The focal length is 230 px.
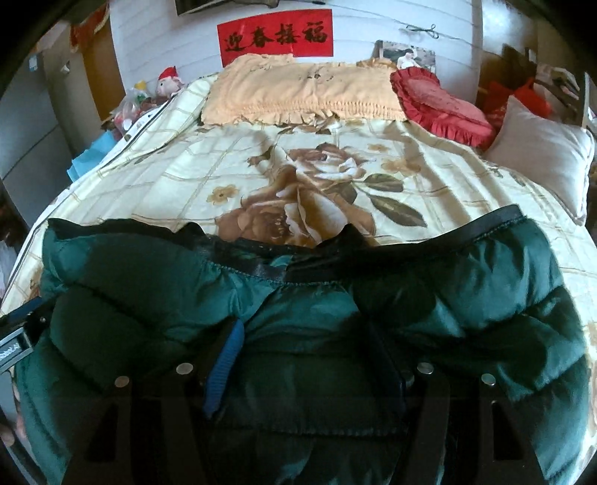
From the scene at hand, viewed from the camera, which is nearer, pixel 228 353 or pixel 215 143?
pixel 228 353

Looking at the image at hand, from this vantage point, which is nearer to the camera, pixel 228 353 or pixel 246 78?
pixel 228 353

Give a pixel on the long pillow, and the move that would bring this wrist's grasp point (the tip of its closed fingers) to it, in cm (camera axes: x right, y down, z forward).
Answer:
[302, 93], offset (0.5, -55.1, 41.9)

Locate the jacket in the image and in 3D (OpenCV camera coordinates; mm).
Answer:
(306, 321), at (3, 30, 119)

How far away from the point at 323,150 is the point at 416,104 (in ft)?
1.559

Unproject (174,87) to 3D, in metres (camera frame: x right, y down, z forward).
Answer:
(-0.571, -0.802, 0.683)

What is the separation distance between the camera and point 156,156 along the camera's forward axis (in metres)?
0.418

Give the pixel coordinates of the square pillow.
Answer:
(540, 152)

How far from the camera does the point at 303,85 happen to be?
1.799 feet

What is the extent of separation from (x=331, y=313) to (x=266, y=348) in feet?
0.128

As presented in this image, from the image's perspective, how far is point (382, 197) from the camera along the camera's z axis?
247 mm

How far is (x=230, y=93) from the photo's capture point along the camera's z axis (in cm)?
57.6

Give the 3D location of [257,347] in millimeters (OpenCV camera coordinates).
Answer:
(-22, 41, 109)

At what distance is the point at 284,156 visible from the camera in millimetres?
277

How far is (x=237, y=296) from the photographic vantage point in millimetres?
118

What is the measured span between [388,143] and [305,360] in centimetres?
39.4

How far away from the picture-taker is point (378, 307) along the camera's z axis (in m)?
0.117

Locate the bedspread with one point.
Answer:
[316,175]

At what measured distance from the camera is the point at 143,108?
0.616m

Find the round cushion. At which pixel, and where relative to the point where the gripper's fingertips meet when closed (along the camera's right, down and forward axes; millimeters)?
(440,104), offset (415, -516, 339)

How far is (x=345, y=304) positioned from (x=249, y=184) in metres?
0.222

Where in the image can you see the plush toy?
[167, 83]

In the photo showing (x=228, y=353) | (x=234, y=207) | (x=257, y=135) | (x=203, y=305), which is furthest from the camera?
(x=257, y=135)
